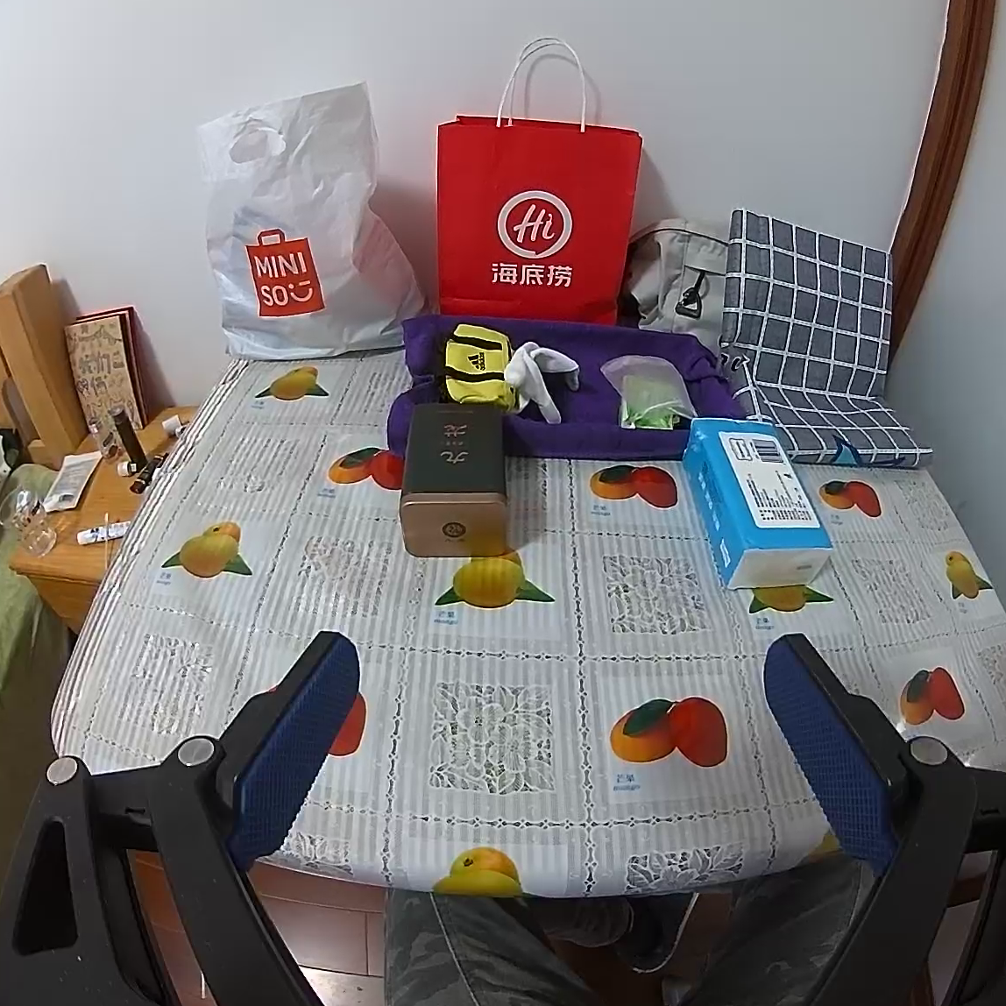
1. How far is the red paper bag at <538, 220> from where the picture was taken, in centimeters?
Roughly 56.4 cm.
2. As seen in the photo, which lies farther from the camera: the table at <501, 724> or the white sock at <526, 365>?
The white sock.
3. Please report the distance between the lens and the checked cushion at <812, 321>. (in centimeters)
Roughly 61.0 cm.
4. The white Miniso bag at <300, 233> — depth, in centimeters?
Roughly 45.8 cm.
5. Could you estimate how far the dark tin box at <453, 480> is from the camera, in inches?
Roughly 15.6 in.
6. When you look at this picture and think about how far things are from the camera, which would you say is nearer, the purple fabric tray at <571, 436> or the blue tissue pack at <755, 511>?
The blue tissue pack.
